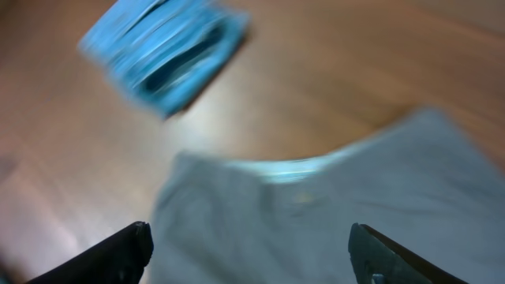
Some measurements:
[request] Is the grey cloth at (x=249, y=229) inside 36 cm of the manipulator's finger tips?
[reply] Yes
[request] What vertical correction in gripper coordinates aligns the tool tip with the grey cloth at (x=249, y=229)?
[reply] 19.2 cm down
